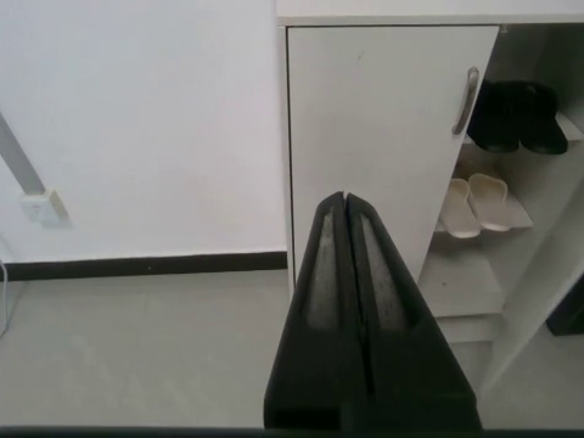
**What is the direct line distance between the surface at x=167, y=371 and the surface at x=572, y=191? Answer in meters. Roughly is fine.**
0.98 m

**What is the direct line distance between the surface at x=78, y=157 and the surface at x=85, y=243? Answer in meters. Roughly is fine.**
0.29 m

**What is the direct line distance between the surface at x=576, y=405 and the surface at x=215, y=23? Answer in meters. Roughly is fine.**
1.18 m

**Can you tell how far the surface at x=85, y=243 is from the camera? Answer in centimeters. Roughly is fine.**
111 cm

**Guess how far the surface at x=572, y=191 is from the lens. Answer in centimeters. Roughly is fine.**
70 cm

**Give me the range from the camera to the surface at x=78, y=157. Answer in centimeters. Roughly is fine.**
93 cm

